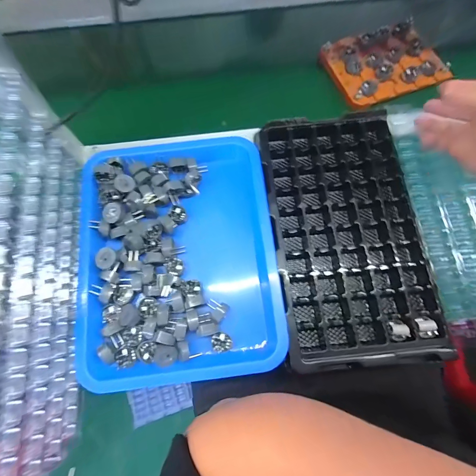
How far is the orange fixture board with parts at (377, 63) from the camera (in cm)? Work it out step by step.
Edge pixels: (319, 55), (452, 77)
Actual span ≈ 24.3 cm
Span in the image = √((452 - 319)² + (77 - 55)²) = 135 px
Focal length ≈ 270 px
Depth = focal length × actual span / span in the image = 270 × 24.3 / 135 = 48.6 cm
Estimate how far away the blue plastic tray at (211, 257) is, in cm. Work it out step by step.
Edge pixels: (182, 140), (182, 383)
Actual span ≈ 34.2 cm
Span in the image = 383 - 140 = 243 px
Depth = focal length × actual span / span in the image = 270 × 34.2 / 243 = 38.0 cm
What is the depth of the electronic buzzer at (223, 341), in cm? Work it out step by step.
Edge pixels: (210, 342), (232, 342)
Actual span ≈ 2.9 cm
Span in the image = 232 - 210 = 22 px
Depth = focal length × actual span / span in the image = 270 × 2.9 / 22 = 35.6 cm
